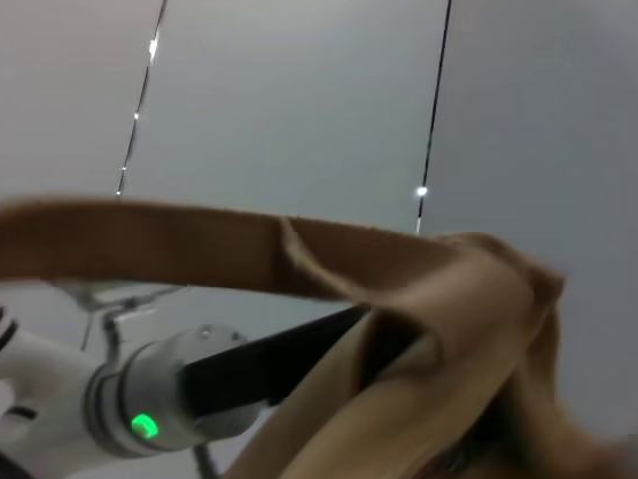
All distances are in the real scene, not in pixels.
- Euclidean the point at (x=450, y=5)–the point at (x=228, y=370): 93.3 cm
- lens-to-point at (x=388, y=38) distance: 99.6 cm
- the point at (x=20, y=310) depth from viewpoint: 74.9 cm
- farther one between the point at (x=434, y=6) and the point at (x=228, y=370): the point at (x=434, y=6)
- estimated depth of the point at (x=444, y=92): 101.3 cm
